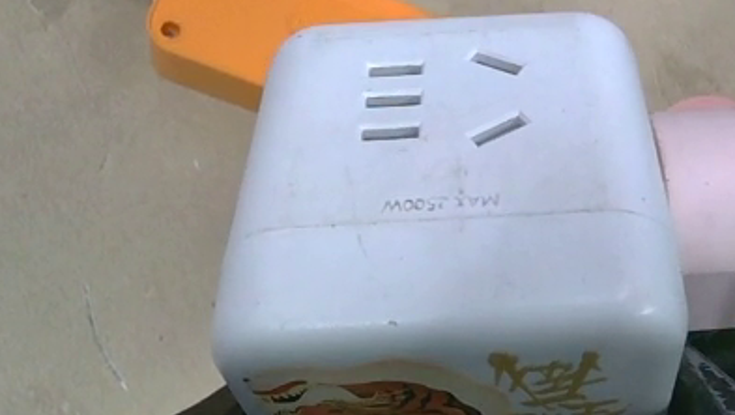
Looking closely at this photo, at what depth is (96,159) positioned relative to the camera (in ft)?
0.947

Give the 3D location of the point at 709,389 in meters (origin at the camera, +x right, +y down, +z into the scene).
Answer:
(0.049, 0.026, 0.108)

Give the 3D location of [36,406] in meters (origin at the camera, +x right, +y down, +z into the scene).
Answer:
(-0.099, 0.062, 0.271)

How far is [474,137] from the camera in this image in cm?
10.4

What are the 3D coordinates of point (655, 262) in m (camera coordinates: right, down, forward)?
(0.034, 0.007, 0.091)

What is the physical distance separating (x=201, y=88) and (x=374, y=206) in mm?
208

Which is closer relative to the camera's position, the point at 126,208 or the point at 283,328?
the point at 283,328

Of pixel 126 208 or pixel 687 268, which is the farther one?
pixel 126 208

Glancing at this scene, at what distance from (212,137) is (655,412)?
0.732 ft

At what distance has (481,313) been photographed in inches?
3.53

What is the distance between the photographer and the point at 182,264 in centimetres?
28.8

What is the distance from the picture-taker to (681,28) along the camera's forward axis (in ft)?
1.182

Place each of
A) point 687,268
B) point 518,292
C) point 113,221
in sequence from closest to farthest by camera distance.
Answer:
point 518,292 → point 687,268 → point 113,221

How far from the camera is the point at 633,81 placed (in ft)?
0.358

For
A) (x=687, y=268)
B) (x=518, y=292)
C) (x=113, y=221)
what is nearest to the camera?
(x=518, y=292)

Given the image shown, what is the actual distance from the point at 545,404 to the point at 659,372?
0.016 m

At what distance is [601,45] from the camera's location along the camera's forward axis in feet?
0.365

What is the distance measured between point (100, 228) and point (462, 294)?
0.217 m

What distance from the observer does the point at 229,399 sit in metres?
0.116

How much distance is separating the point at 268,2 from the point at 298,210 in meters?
0.193

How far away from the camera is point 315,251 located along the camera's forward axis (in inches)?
3.83

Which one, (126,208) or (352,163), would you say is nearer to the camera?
(352,163)
